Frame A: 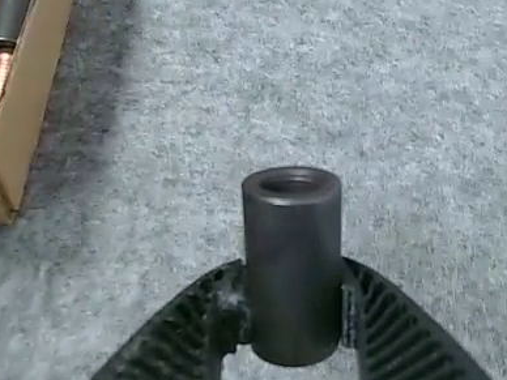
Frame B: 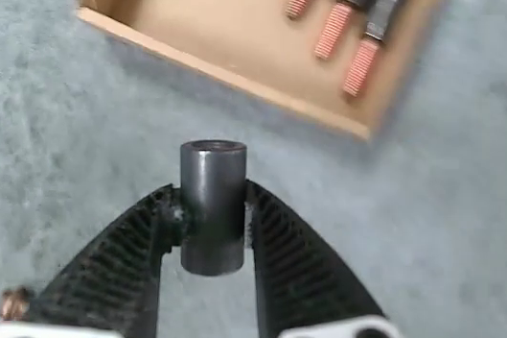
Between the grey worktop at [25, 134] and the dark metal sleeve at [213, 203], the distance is 16.7 cm.
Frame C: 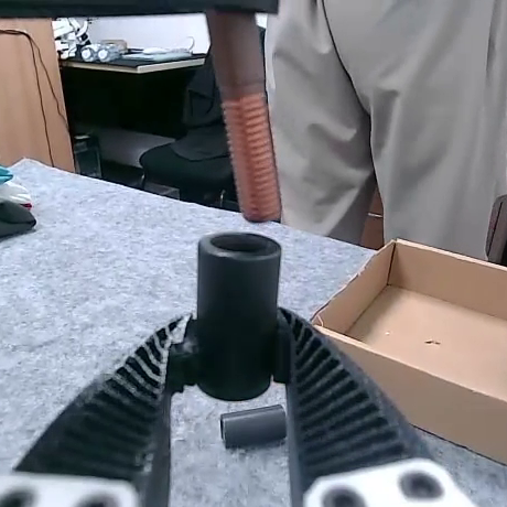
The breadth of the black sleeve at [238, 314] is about 2.0 cm.
